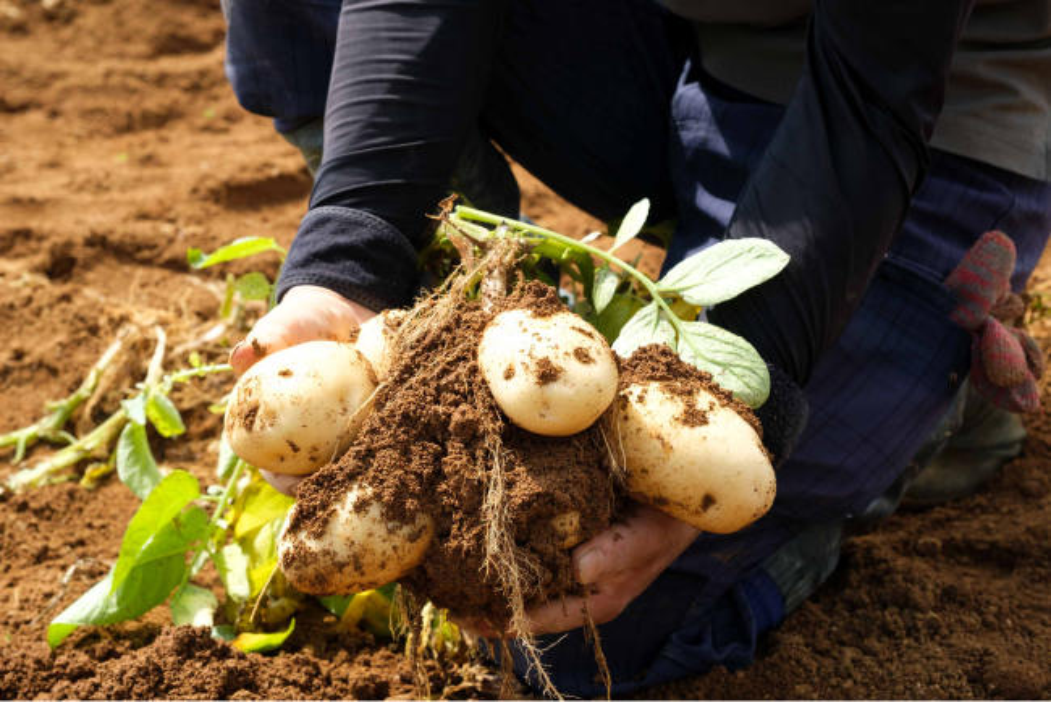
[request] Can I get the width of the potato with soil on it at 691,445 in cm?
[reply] 7.4
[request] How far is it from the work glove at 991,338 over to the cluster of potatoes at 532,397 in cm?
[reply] 35.4
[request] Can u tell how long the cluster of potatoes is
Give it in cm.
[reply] 27.1
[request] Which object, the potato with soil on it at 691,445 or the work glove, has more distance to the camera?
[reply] work glove
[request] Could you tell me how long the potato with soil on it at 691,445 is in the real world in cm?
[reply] 10.5
